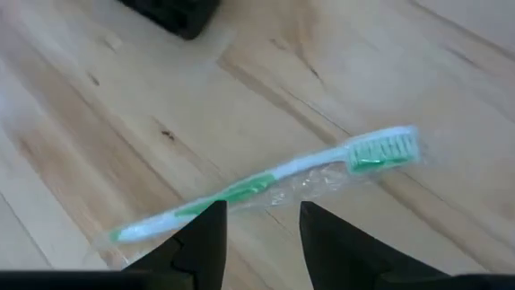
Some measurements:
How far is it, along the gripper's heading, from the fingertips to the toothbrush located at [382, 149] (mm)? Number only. 30
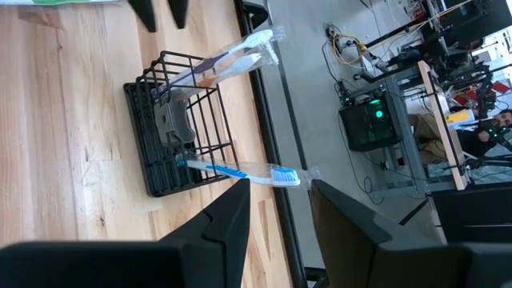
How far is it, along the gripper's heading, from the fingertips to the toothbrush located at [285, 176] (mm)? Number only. 136
